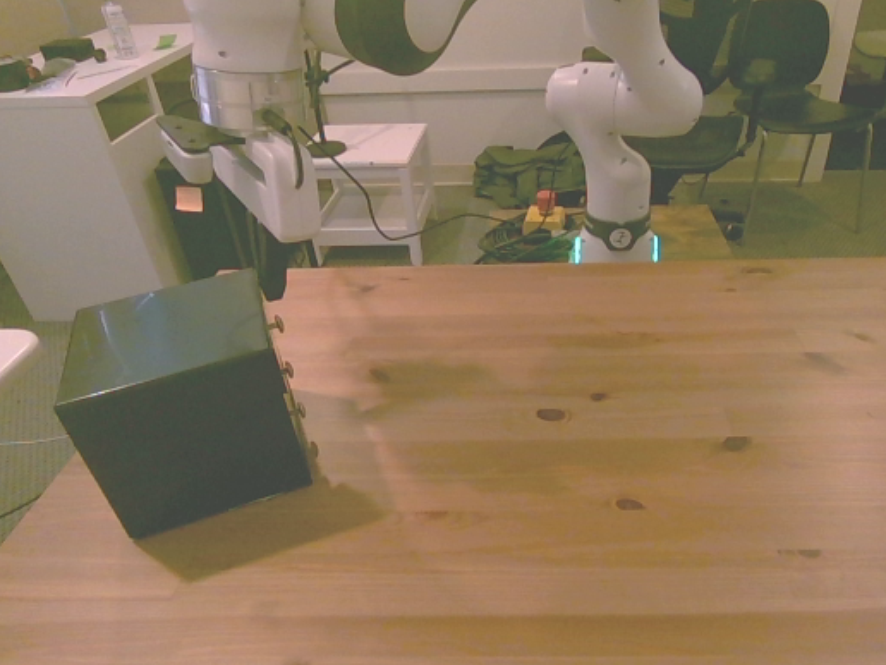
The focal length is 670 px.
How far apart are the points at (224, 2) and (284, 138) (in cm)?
10.5
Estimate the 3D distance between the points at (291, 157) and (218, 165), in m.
0.176
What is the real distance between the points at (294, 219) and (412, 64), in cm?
16.0
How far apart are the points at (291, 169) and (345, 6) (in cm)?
13.4
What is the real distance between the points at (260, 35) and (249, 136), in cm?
8.0
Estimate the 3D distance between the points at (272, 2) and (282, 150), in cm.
11.1
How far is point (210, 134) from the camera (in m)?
0.644
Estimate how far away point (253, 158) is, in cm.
55.2
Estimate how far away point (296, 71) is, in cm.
56.0
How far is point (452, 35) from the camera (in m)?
0.569
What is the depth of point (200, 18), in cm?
51.0
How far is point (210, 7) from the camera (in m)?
0.501
